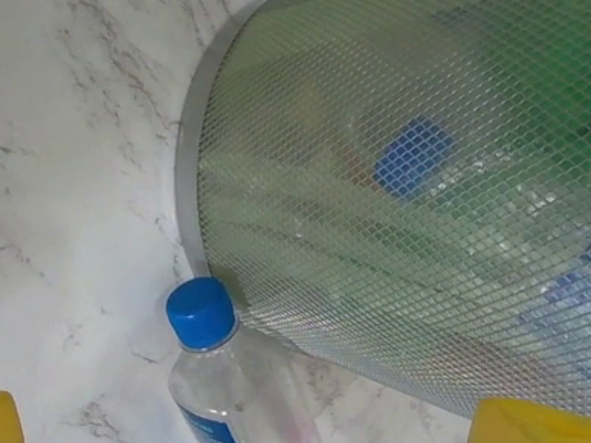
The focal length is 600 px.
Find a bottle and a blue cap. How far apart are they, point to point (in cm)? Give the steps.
Bottle: pixel (235, 393), depth: about 28.2 cm
Blue cap: pixel (199, 306), depth: about 27.5 cm
Offset across the image: about 4.5 cm
Depth offset = 28.2 - 27.5 = 0.7 cm
Total distance = sqrt(offset across the image^2 + depth offset^2) = sqrt(4.5^2 + 0.7^2) = 4.6 cm
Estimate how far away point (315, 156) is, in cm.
24.2
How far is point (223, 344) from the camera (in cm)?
28.5
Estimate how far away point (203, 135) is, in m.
0.29
